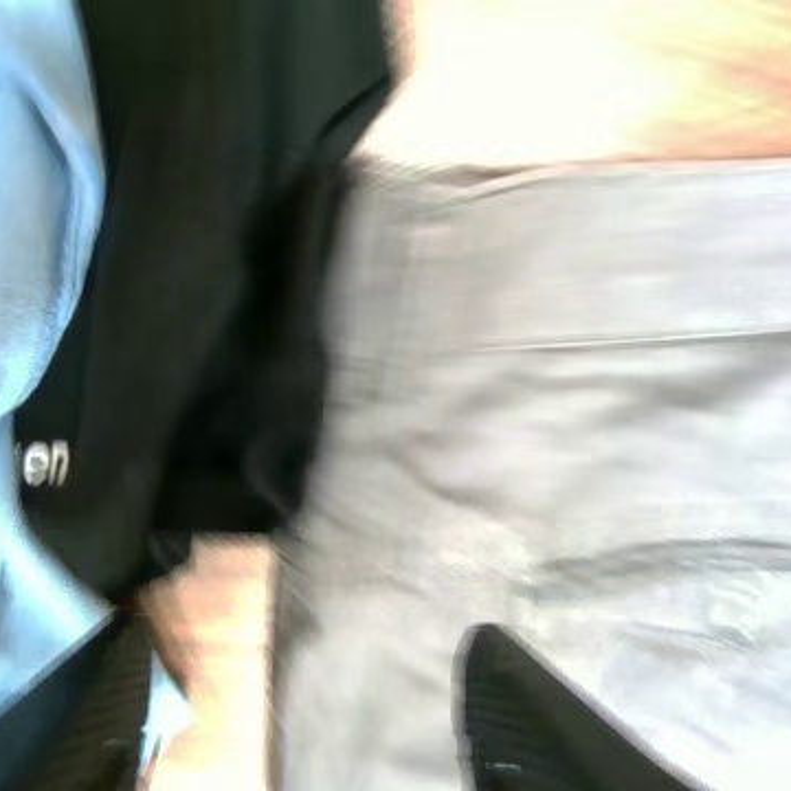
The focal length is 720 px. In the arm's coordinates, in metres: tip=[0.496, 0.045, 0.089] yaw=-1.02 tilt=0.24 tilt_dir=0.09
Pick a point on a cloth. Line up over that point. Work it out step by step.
Cloth: pixel (669, 442)
Spot straight below the gripper: (270, 450)
Gap right in the picture ~ 0.110 m
Gap up in the picture ~ -0.003 m
Picture right, in the arm's axes = (cos(yaw), sin(yaw)) = (cos(-1.02), sin(-1.02)) = (0.523, -0.852)
Picture up, in the arm's axes = (-sin(yaw), cos(yaw)) = (0.852, 0.523)
Move = gap right * picture right + gap up * picture up = 0.110 * (0.523, -0.852) + (-0.003) * (0.852, 0.523) = (0.055, -0.095) m
Target = tip + move = (0.496, 0.045) + (0.055, -0.095) = (0.551, -0.050) m
Distance to move = sqrt(0.055**2 + (-0.095)**2) = 0.110 m
Lined up already (within 0.02 m)? 0.110 >= 0.02, so no
